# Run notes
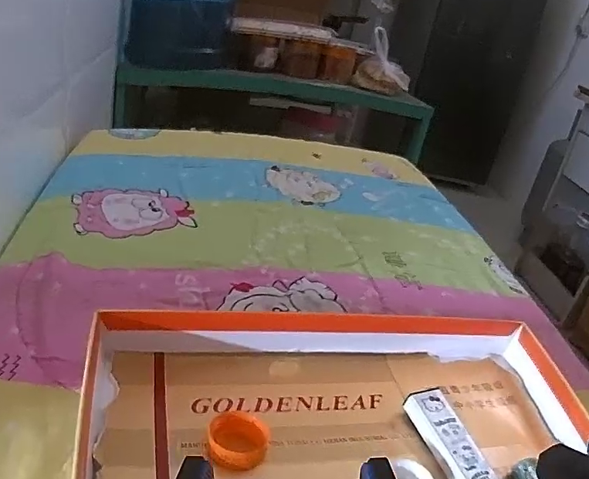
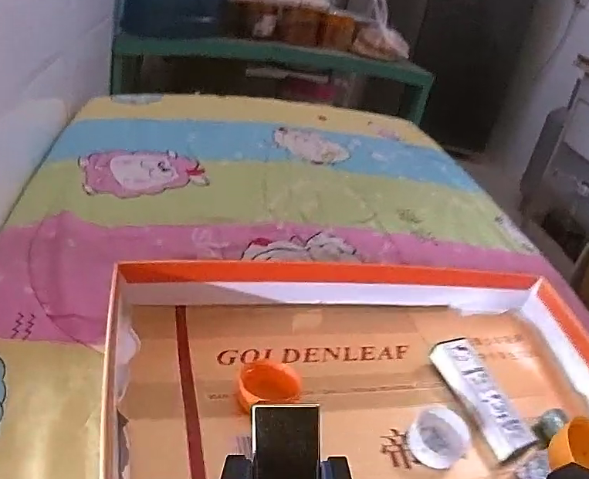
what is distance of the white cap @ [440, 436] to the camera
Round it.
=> 8 inches
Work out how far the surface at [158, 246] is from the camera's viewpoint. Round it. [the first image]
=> 15 inches
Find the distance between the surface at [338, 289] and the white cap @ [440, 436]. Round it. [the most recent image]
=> 5 inches
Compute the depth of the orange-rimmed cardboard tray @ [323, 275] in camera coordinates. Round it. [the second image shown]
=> 11 inches
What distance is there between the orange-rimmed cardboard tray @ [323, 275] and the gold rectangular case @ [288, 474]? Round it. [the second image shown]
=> 7 inches
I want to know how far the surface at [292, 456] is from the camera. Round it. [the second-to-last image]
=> 9 inches
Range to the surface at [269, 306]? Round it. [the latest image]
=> 11 inches
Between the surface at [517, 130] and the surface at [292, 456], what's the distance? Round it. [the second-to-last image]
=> 101 inches
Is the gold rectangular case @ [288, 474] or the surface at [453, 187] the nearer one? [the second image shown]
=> the gold rectangular case @ [288, 474]
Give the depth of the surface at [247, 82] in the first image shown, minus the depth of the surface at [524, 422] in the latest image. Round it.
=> 35 inches
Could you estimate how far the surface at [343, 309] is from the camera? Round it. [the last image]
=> 12 inches
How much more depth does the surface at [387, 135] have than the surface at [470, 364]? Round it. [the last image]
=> 16 inches
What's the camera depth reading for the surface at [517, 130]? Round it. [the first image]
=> 93 inches
